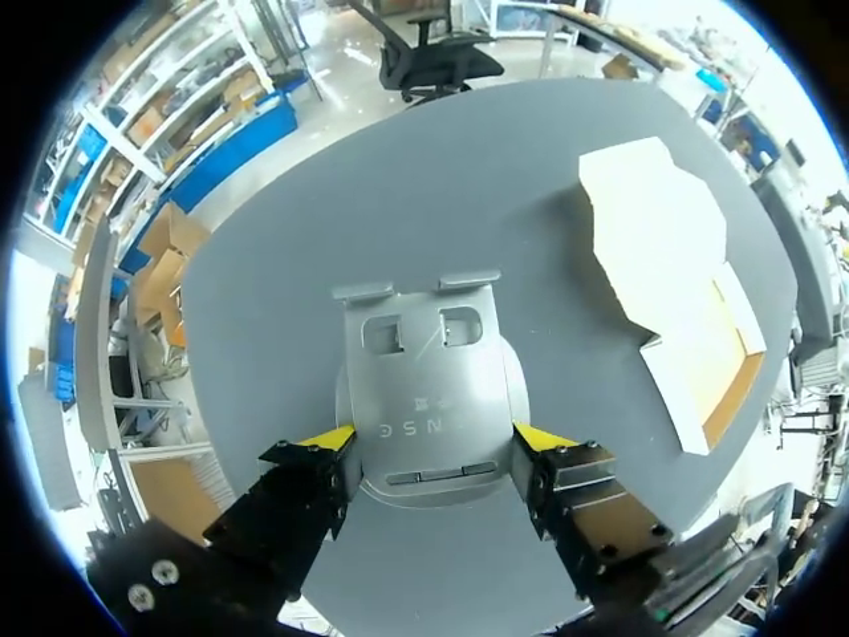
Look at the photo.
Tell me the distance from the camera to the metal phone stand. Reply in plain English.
Looks like 105 mm.

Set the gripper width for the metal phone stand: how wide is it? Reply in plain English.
82 mm

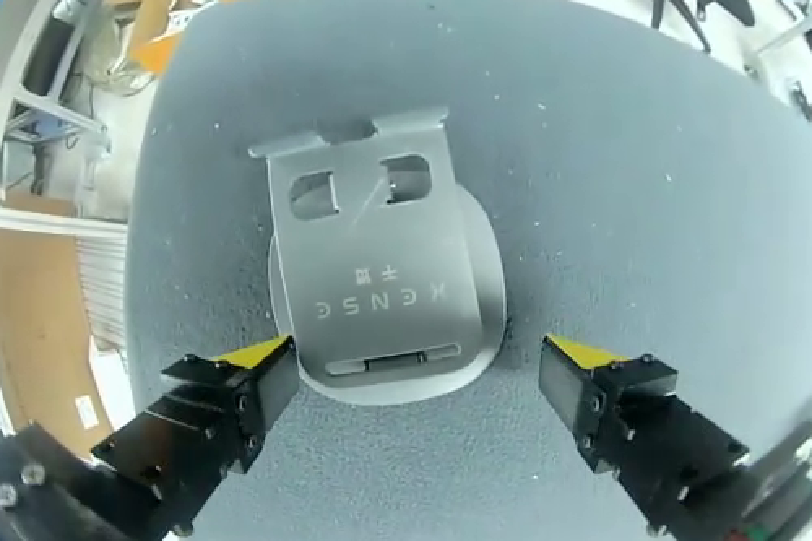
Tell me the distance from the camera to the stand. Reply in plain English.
Looks like 103 mm.

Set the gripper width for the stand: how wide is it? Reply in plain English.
86 mm

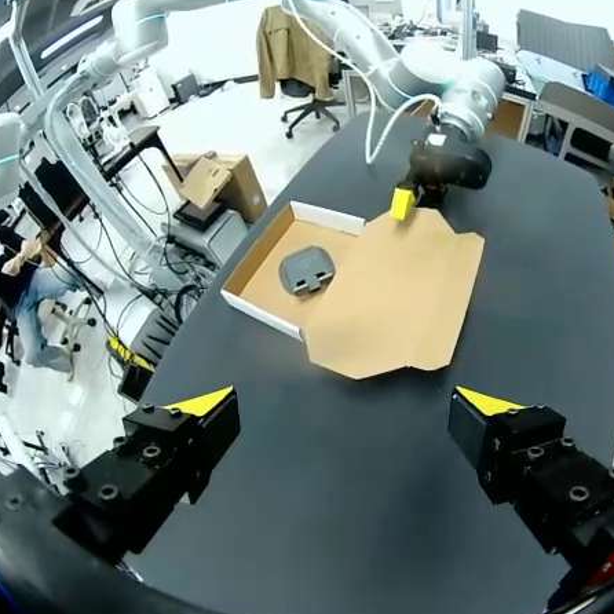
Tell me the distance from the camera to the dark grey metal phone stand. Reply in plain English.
Looks like 418 mm.

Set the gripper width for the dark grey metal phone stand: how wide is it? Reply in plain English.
82 mm

